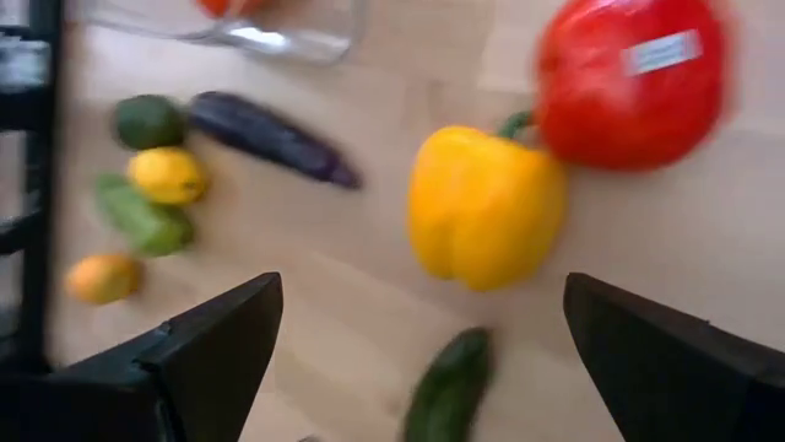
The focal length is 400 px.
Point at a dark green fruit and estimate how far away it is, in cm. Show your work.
Pixel: (149, 122)
Endpoints: (146, 94), (151, 148)
Size in pixels = sqrt((151 - 146)^2 + (148 - 94)^2) = 54 px
True size: about 4.8 cm
Depth = focal length * true size / size in pixels = 400 * 4.8 / 54 = 35.6 cm
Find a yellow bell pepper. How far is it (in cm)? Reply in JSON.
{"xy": [488, 183], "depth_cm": 17.1}
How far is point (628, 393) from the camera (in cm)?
8.8
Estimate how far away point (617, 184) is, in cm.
20.6
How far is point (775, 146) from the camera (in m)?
0.174
